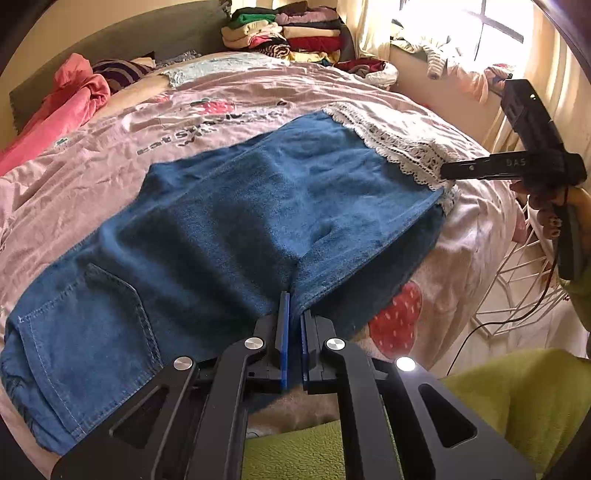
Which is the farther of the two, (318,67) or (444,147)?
(318,67)

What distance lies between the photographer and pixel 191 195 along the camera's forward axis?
160 mm

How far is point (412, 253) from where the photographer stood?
17.5cm

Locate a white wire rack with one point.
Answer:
[524, 280]

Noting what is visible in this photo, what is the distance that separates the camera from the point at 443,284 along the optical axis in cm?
16.5

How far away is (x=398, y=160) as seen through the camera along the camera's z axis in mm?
224

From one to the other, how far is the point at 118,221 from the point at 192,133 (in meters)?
0.182

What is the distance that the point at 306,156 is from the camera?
214 mm

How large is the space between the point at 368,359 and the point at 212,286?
9.8 centimetres

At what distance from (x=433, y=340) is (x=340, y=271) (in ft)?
0.387

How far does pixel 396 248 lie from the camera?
0.572ft

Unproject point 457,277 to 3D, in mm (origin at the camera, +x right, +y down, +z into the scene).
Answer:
(153, 32, 168)

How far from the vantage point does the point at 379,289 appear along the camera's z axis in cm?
15.6

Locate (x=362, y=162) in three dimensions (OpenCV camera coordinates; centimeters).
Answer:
(7.3, -8.5, 22.0)

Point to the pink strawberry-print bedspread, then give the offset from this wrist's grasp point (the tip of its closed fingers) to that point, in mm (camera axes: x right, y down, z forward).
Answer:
(184,122), offset (-174, -228, 165)

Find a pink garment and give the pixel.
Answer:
(70, 99)

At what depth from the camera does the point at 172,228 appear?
144 millimetres

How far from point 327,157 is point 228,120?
0.191m

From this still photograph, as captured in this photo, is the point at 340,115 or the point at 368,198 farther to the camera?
the point at 340,115

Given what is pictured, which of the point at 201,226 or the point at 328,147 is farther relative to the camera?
the point at 328,147
